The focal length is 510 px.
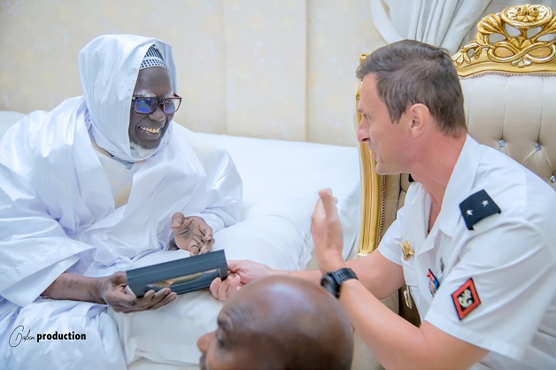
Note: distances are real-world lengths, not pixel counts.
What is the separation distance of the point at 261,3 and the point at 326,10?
1.38 ft

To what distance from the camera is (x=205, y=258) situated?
1.43 m

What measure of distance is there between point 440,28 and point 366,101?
1.65m

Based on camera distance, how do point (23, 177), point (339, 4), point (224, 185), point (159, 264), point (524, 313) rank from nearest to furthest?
point (524, 313)
point (159, 264)
point (23, 177)
point (224, 185)
point (339, 4)

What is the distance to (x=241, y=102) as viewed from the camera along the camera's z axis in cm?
361

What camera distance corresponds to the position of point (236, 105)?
11.9 ft

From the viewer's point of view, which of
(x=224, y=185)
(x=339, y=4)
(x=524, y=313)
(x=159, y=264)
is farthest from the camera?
(x=339, y=4)

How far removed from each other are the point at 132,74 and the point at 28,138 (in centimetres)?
43

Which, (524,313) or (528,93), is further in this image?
(528,93)

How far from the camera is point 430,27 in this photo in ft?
9.18

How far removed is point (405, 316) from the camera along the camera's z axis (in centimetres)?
200

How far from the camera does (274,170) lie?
284cm

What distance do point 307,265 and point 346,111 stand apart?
1549mm

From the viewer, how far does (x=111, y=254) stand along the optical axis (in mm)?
1786

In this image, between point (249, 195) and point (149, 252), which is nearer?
point (149, 252)

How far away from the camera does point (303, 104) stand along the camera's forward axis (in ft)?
11.5

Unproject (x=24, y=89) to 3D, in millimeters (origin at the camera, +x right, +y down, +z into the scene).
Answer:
(-2064, -774, 4180)

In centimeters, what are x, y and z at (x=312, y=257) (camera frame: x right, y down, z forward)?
(15, 31, 224)

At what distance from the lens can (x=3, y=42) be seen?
410 centimetres

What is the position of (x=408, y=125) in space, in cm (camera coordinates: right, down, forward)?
(33, -15, 131)

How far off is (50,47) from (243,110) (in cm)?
167

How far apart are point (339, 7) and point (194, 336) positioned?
8.17ft

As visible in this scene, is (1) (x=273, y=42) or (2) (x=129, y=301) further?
(1) (x=273, y=42)
